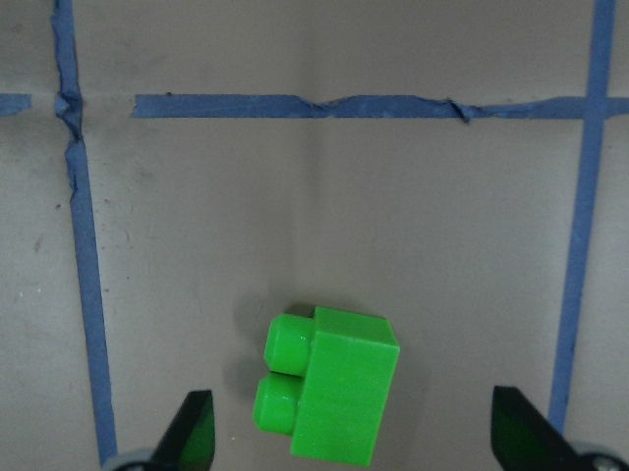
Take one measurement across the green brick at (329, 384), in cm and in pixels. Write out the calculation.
Actual size ~ 5.5 cm
Endpoints: (270, 373), (386, 395)
Apparent size = sqrt((386 - 270)**2 + (395 - 373)**2) = 118 px
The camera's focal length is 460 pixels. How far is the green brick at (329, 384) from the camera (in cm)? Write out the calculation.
Depth = focal length * actual size / apparent size = 460 * 5.5 / 118 = 21.4 cm
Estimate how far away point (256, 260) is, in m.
0.221
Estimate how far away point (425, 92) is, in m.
0.205
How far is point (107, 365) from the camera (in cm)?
23.1
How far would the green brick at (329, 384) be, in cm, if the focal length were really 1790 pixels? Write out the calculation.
Depth = focal length * actual size / apparent size = 1790 * 5.5 / 118 = 83.4 cm
